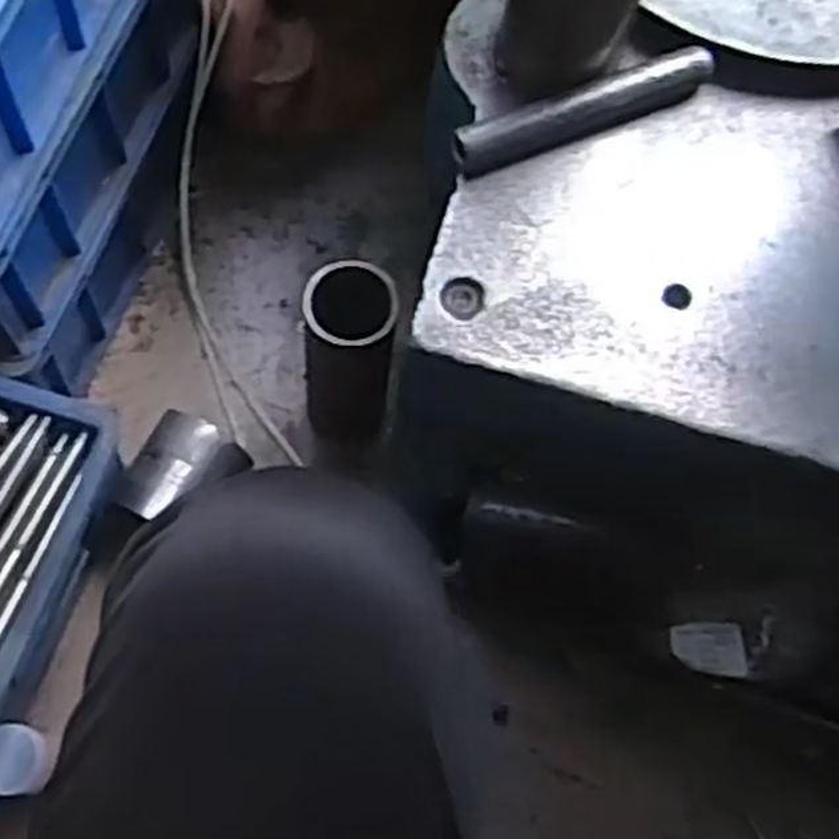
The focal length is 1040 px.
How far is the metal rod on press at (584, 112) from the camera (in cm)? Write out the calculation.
Endpoints: (453, 157), (715, 63)
Physical span ≈ 14.0 cm
Span in pixels = √((715 − 453)² + (157 − 63)²) = 278 px
Depth = focal length × physical span ÷ span in pixels = 1040 × 14.0 ÷ 278 = 52.4 cm
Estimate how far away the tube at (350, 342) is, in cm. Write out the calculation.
Endpoints: (350, 259), (350, 445)
Physical span ≈ 15.1 cm
Span in pixels = 445 − 259 = 186 px
Depth = focal length × physical span ÷ span in pixels = 1040 × 15.1 ÷ 186 = 84.4 cm
